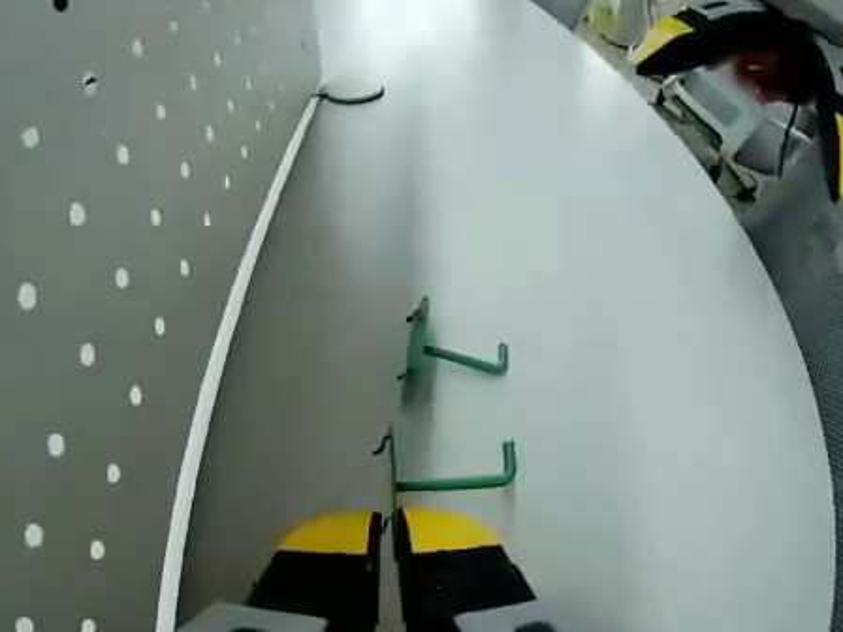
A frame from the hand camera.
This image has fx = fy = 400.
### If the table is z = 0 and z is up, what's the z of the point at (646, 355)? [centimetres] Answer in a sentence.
Relative to the table, the height of the point at (646, 355) is 0 cm.

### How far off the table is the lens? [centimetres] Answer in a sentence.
The lens's height over the table is 15 cm.

